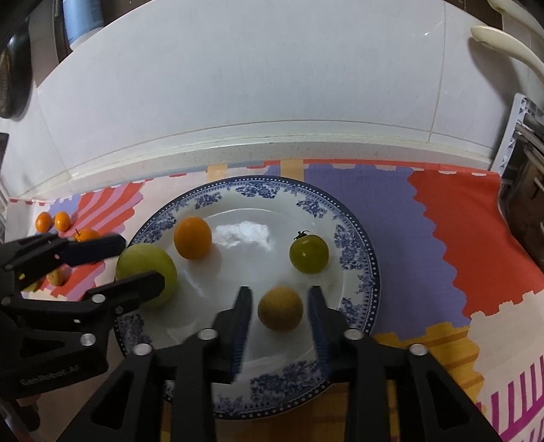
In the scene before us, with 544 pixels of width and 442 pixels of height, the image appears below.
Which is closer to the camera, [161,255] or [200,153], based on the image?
[161,255]

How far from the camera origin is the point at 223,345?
67 millimetres

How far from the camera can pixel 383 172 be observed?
0.739 feet

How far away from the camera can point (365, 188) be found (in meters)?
0.214

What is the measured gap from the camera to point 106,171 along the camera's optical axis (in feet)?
0.863

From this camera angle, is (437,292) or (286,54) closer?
(437,292)

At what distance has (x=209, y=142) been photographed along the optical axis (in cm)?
24.5

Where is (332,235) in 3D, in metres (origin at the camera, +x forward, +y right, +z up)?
(0.174, 0.049, -0.012)

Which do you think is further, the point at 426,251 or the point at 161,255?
the point at 426,251

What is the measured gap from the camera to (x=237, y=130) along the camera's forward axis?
239mm

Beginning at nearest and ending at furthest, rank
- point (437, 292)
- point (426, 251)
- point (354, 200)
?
point (437, 292) < point (426, 251) < point (354, 200)

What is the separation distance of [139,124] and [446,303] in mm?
377

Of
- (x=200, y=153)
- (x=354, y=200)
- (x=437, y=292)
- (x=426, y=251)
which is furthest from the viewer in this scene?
(x=200, y=153)

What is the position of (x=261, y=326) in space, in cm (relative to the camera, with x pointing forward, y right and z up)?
(13.4, -0.7, -6.9)

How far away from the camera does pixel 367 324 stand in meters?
0.117

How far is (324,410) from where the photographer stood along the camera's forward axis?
92 mm

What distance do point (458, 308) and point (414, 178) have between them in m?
0.157

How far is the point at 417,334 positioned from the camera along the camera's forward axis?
11.5 cm

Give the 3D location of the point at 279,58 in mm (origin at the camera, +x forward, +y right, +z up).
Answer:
(178, 6, 162)

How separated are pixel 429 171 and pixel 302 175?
0.533 feet

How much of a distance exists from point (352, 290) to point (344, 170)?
139 millimetres

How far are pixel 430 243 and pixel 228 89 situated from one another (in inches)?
9.97

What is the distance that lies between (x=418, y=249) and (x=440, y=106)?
178 millimetres
